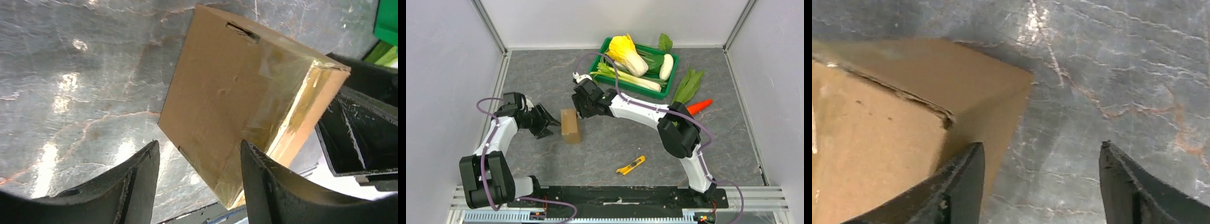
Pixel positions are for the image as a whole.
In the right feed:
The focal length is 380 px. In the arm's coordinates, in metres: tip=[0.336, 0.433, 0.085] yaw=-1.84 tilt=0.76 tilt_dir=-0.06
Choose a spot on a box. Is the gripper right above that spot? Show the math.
Box: pixel (853, 126)
Going straight down, the gripper lands at: (1064, 122)
Gap right in the image ~ -0.054 m
Gap up in the image ~ 0.016 m
Image right, in the arm's axes = (cos(yaw), sin(yaw)) = (cos(-1.84), sin(-1.84)) = (-0.266, -0.964)
Image up, in the arm's axes = (-sin(yaw), cos(yaw)) = (0.964, -0.266)
Move = gap right * image right + gap up * image up = -0.054 * (-0.266, -0.964) + 0.016 * (0.964, -0.266) = (0.030, 0.048) m
New position = tip + move = (0.336, 0.433) + (0.030, 0.048) = (0.366, 0.481) m
Distance to move = sqrt(0.030**2 + 0.048**2) = 0.057 m
Lined up (within 0.02 m)? 0.057 >= 0.02, so no
